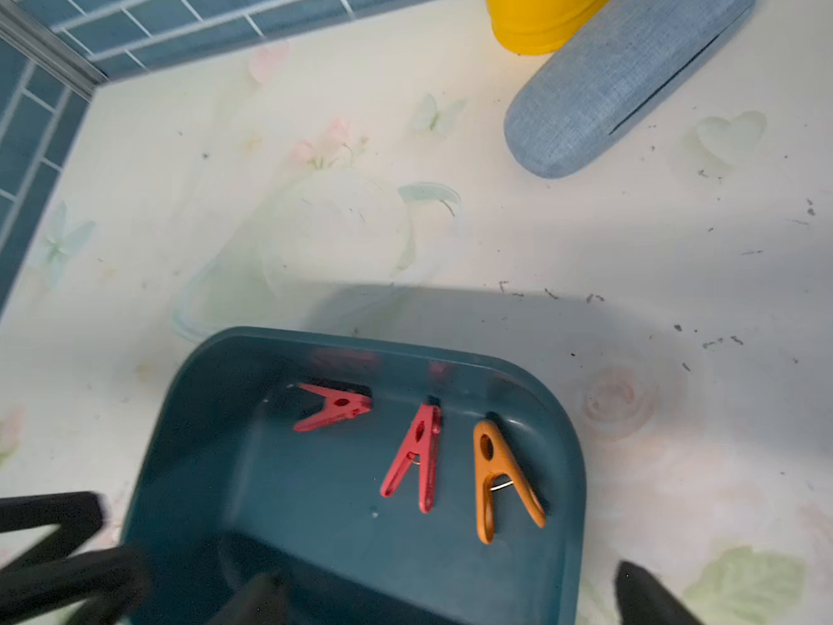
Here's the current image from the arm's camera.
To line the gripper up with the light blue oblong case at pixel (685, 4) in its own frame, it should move 13.6 centimeters right and 14.2 centimeters up.
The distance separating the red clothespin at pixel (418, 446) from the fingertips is 15.4 centimeters.
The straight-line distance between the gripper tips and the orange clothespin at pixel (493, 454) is 14.5 centimeters.
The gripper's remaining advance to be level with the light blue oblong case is 22.9 centimeters.
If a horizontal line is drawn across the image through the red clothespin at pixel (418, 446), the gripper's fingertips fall below it.
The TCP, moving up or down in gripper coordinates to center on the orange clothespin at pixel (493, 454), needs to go 6.8 centimeters down.
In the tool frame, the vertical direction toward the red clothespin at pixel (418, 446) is down.
